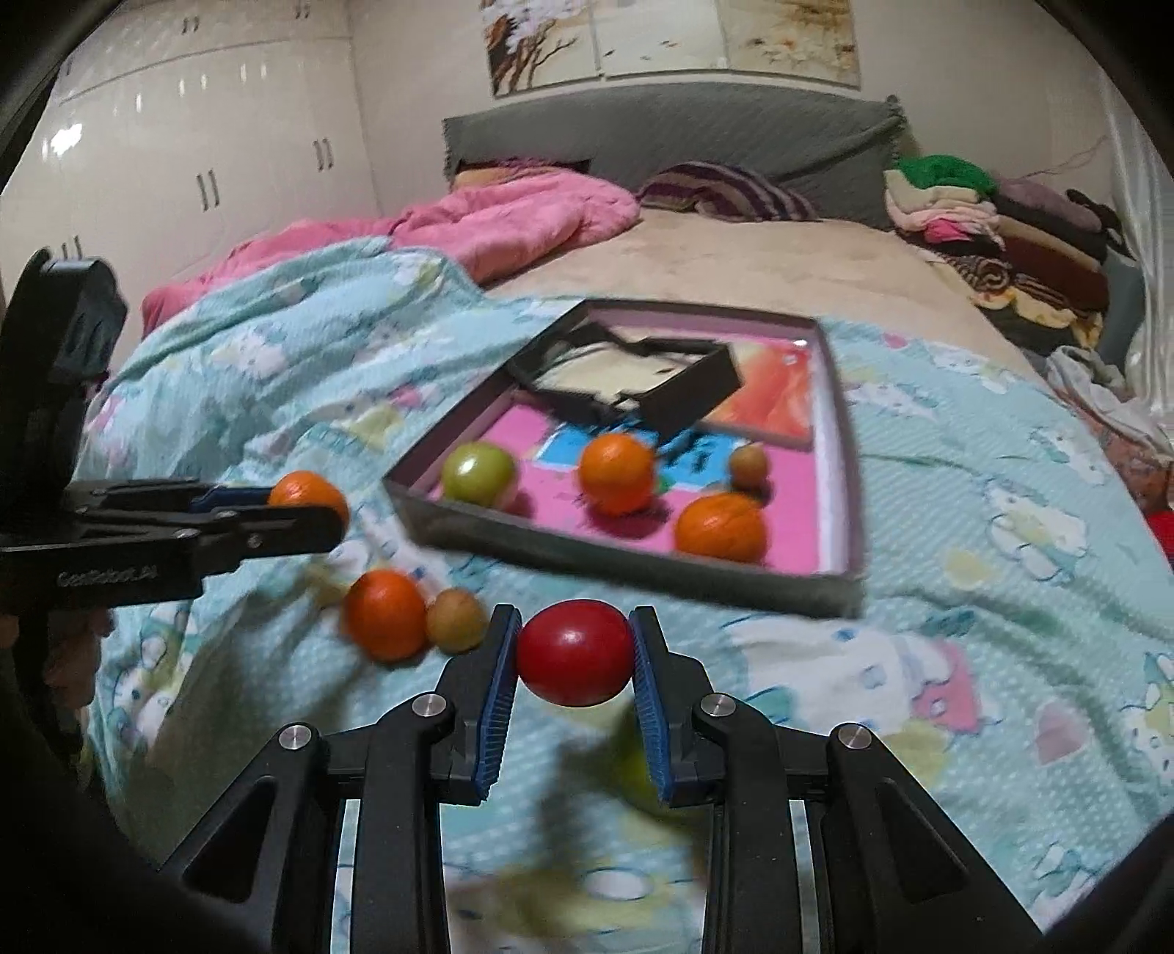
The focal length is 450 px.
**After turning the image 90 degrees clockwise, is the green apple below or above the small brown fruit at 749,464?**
Above

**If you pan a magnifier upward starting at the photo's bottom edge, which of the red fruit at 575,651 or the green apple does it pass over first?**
The red fruit

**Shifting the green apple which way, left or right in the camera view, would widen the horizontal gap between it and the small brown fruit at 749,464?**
Left

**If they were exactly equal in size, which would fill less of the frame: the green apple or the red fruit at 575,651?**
The green apple

